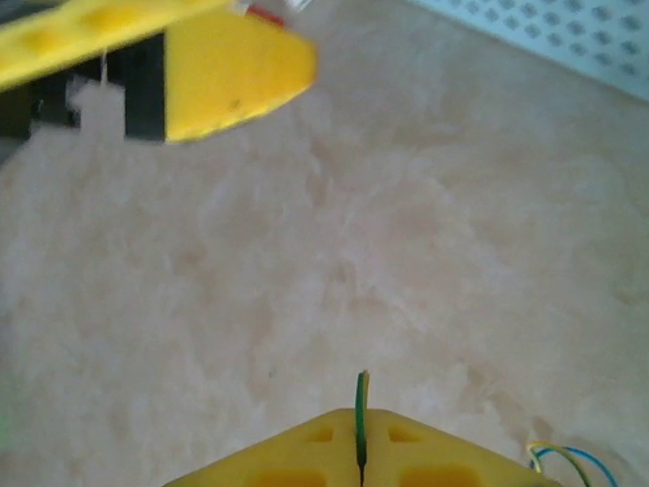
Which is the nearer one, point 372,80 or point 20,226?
point 372,80

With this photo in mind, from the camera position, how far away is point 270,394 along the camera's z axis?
0.929 feet

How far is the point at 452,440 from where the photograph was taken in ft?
0.25

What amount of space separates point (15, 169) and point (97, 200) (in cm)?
14.2

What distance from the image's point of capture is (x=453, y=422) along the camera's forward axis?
0.23m

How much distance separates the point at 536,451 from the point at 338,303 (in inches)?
4.88

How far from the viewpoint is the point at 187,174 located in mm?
391

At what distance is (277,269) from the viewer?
1.039ft

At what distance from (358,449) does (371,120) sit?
28.3 cm

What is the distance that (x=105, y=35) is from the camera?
0.294ft

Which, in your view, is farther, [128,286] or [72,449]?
[128,286]

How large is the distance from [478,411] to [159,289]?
0.22 metres

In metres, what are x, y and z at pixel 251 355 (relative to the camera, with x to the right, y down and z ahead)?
(-0.042, 0.065, 0.299)

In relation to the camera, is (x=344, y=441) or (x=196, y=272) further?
(x=196, y=272)

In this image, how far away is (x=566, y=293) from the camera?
0.772ft

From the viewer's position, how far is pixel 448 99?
0.31m

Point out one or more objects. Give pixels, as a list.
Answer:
- cable strand (362,397)

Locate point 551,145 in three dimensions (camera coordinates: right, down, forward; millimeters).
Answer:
(122, -53, 269)
